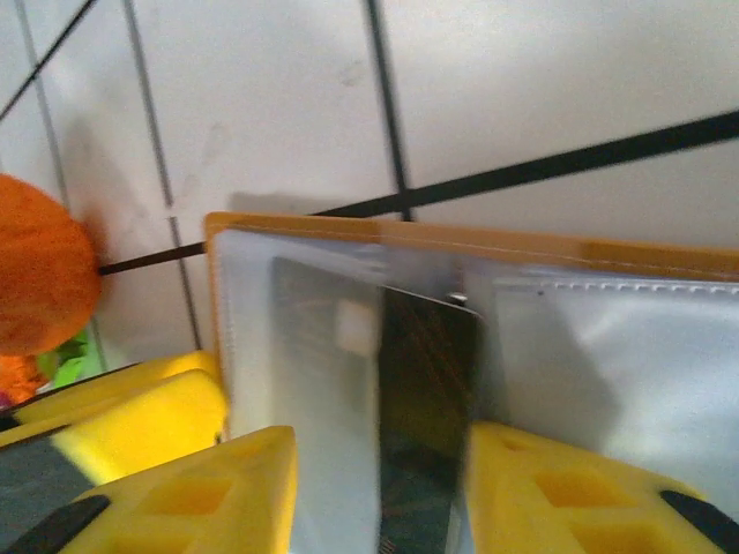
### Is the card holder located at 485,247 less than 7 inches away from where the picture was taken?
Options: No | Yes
Yes

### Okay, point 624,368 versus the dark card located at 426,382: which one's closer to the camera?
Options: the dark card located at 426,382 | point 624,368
point 624,368

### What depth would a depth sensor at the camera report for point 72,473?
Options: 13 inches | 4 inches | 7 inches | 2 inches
4 inches

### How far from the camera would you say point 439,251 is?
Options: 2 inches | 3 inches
3 inches

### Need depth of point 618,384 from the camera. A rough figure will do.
3 inches.

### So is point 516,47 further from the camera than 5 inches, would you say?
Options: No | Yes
No

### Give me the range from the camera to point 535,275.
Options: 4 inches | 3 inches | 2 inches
3 inches

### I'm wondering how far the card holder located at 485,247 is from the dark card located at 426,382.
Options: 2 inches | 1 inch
1 inch

